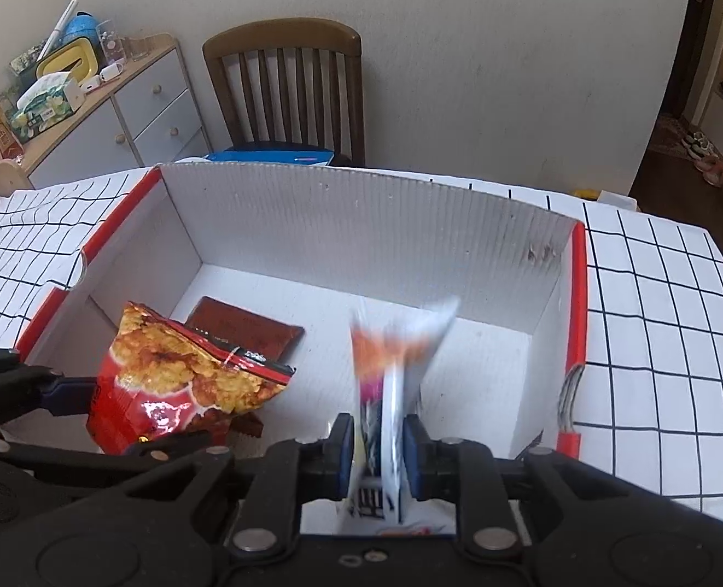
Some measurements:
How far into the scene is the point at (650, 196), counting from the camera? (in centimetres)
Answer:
151.4 centimetres
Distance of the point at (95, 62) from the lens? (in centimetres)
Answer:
73.4 centimetres
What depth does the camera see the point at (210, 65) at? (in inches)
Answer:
35.4 inches
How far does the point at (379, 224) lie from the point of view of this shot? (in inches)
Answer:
9.3 inches
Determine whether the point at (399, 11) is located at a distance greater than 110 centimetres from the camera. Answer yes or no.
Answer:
No
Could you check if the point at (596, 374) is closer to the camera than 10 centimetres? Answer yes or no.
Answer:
No
